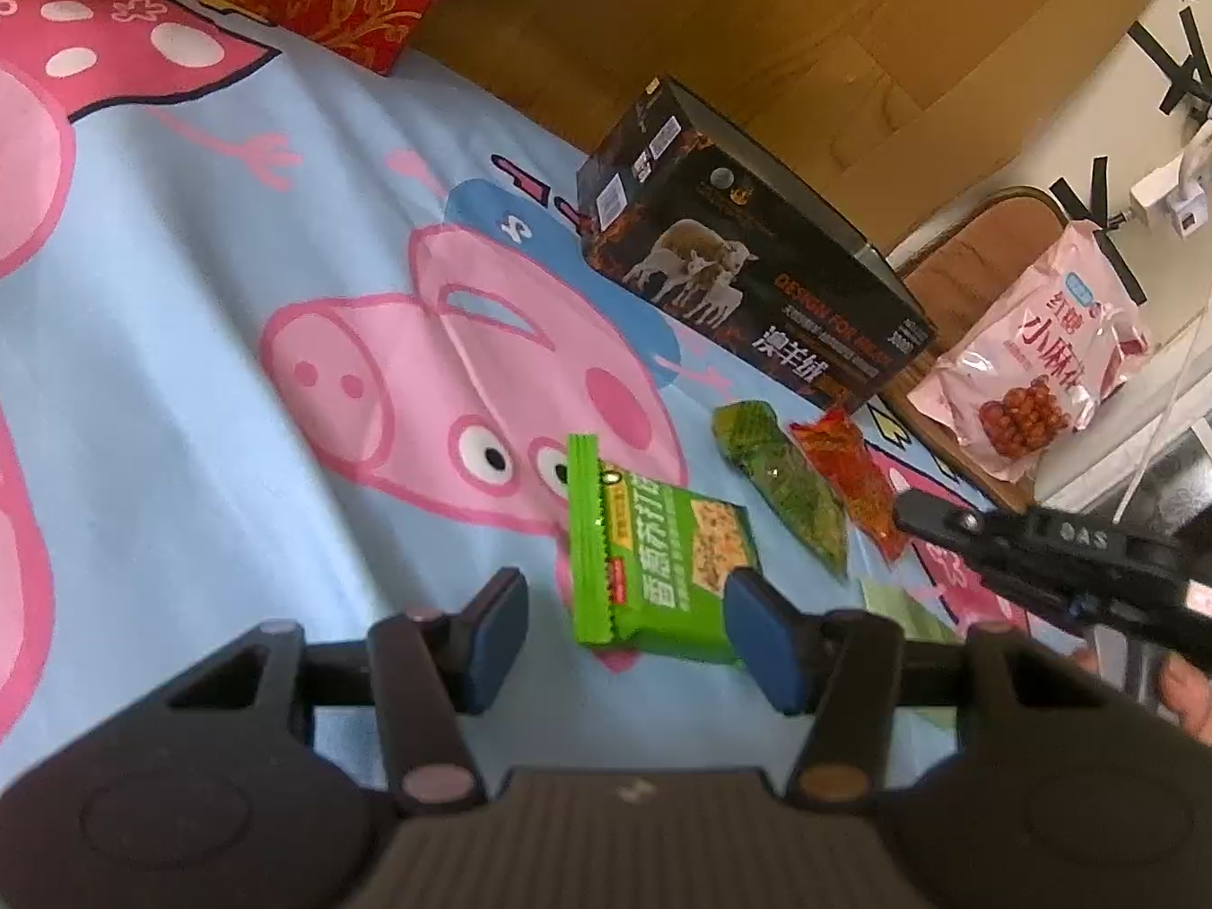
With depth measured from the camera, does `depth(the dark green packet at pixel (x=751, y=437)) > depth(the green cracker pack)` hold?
yes
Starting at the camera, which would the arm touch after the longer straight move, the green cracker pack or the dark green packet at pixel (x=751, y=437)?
the dark green packet
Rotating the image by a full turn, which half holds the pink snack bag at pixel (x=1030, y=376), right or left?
right
